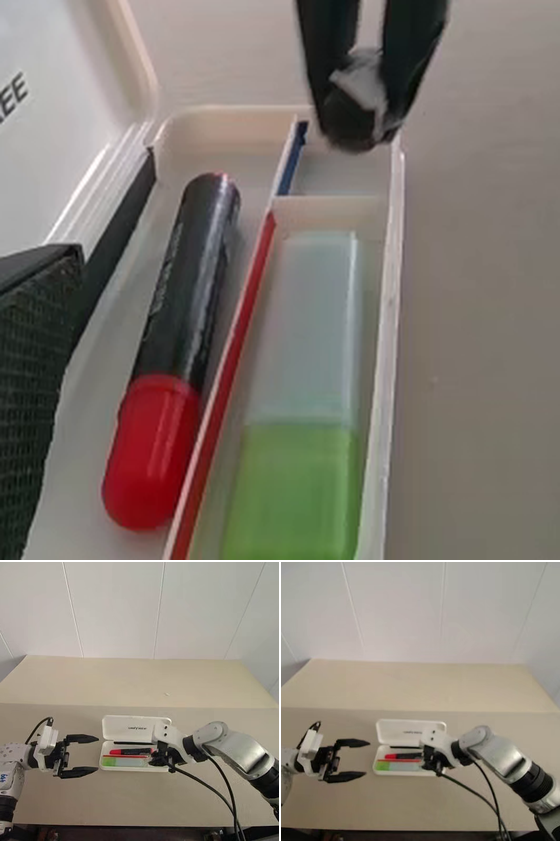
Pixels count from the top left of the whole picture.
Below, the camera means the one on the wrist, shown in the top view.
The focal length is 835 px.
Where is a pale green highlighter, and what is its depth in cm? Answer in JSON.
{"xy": [303, 424], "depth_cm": 17.9}
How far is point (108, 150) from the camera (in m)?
0.267
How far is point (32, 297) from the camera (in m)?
0.085
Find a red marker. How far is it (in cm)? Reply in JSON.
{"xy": [178, 340], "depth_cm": 19.8}
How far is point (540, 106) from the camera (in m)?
0.308
